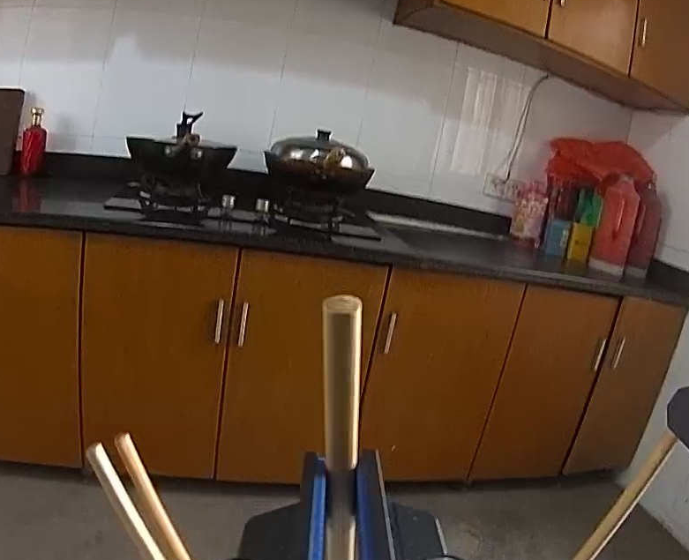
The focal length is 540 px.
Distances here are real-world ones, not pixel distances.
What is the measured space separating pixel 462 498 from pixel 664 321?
0.945 meters

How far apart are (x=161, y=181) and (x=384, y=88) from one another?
85.6 centimetres

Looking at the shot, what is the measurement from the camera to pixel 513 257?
169.8 cm

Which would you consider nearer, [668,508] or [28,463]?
[28,463]

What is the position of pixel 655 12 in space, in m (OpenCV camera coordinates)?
(1.134, -1.018, 1.586)

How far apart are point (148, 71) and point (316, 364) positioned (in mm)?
1109

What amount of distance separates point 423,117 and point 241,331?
1.058m

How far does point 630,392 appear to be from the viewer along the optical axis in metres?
1.721

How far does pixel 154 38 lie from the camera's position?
160.8 centimetres

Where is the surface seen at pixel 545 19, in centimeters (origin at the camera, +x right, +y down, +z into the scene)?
(63.5, -84.6, 151.2)

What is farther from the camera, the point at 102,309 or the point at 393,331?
the point at 393,331

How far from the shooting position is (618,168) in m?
1.832

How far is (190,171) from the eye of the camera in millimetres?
1389

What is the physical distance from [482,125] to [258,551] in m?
2.046

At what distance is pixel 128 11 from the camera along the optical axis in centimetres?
155.9

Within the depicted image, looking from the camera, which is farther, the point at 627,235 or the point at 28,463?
the point at 627,235

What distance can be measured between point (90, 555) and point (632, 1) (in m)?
2.401

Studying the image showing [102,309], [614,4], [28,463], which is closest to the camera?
[102,309]

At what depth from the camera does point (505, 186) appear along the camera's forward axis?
6.678 feet

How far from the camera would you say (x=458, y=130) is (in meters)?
1.937

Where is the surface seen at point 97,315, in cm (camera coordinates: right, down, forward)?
(-60.6, 7.6, 123.5)

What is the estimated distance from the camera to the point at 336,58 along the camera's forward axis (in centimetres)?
177.0

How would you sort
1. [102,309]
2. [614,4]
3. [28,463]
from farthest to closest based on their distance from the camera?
1. [614,4]
2. [28,463]
3. [102,309]
